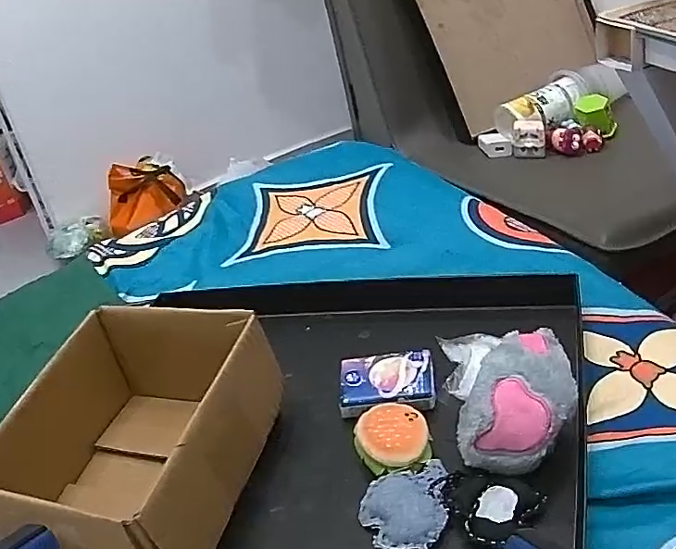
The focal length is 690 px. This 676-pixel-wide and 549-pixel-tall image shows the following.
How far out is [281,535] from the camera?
0.442m

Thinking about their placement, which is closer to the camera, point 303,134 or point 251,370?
point 251,370

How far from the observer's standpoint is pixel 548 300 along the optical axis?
0.576 meters

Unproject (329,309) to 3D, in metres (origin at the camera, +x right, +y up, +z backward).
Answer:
(-0.008, -0.032, -0.639)

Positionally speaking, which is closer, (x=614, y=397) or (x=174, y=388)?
(x=614, y=397)

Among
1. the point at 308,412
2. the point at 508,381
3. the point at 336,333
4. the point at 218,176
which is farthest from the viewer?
the point at 218,176

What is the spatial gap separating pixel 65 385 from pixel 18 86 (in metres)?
1.335

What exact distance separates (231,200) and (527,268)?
417mm

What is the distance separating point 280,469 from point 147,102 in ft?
4.761

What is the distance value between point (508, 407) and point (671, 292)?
24.42 inches

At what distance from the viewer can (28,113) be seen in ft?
5.258

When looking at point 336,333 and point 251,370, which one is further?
point 336,333

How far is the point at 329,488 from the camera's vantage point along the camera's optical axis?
18.44 inches

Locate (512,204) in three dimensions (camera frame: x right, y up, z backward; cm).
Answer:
(20.5, 8.5, -79.4)

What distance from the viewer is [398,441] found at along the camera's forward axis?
455 mm

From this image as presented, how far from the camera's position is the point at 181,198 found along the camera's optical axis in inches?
64.81

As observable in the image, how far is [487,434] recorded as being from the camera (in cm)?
41.5

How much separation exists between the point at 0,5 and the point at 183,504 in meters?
1.513

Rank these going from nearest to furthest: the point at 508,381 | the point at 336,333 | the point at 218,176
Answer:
the point at 508,381 → the point at 336,333 → the point at 218,176

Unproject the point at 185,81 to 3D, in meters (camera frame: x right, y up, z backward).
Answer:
(-0.393, 0.521, -1.756)

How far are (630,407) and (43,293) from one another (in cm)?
67.9

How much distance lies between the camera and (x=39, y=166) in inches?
65.60

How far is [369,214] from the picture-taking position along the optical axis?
0.781 meters
